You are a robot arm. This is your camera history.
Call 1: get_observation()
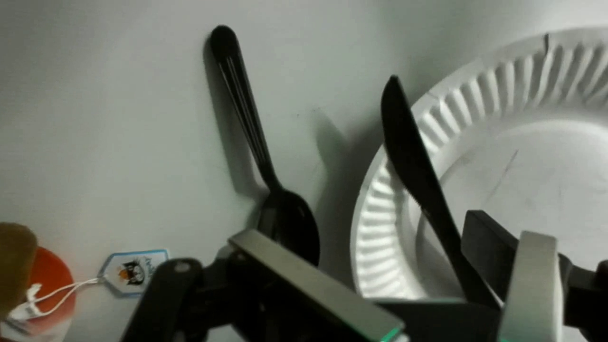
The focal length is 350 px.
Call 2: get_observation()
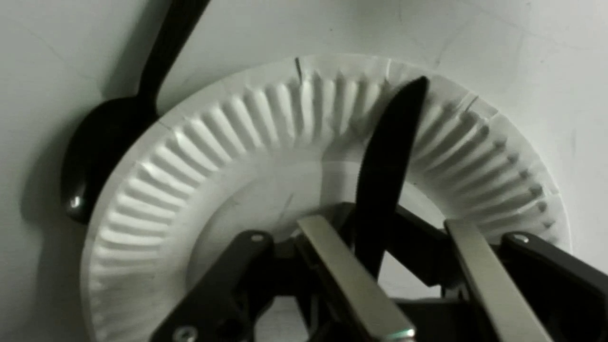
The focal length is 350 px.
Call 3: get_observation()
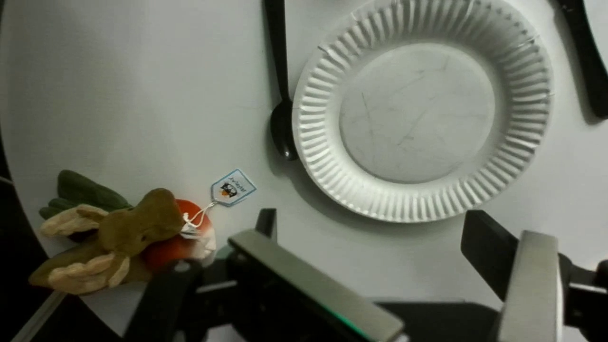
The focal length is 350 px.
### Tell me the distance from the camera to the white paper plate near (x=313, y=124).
327 mm

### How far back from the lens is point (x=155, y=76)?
335 mm

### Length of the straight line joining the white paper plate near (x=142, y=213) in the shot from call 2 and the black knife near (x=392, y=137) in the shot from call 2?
108 mm

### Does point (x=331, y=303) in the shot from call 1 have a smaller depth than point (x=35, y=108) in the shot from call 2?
yep

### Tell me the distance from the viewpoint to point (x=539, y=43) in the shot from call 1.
173 mm

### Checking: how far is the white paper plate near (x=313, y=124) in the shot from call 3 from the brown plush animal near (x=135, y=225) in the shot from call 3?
187 mm

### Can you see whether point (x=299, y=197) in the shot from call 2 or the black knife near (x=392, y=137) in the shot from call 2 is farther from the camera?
point (x=299, y=197) in the shot from call 2

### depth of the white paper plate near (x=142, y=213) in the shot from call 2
147 mm

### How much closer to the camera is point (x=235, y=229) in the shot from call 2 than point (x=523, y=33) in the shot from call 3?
111 mm

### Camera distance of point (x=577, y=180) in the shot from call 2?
164 mm

